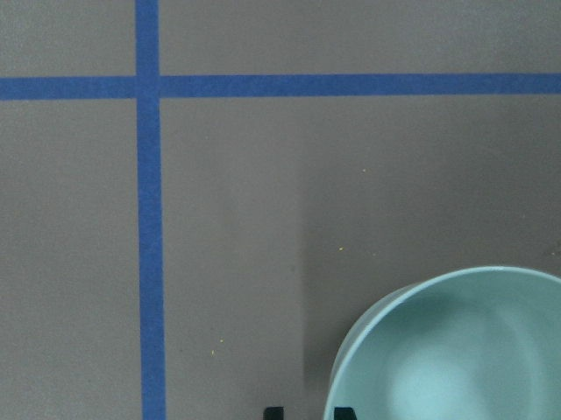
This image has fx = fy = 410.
Q: Estimate depth: the spot at pixel (75,279). (Unit: inches) Tell me briefly.
A: Measured from the camera, the spot at pixel (75,279) is 7.1 inches away.
Q: Estimate depth: the spot at pixel (110,340). (Unit: inches) Tell me briefly.
A: Measured from the camera, the spot at pixel (110,340) is 7.1 inches away.
Q: Estimate depth: the spot at pixel (196,87). (Unit: inches) Tell me briefly.
A: Measured from the camera, the spot at pixel (196,87) is 7.3 inches away.
Q: Estimate depth: the spot at pixel (517,45). (Unit: inches) Tell me briefly.
A: Measured from the camera, the spot at pixel (517,45) is 7.8 inches away.
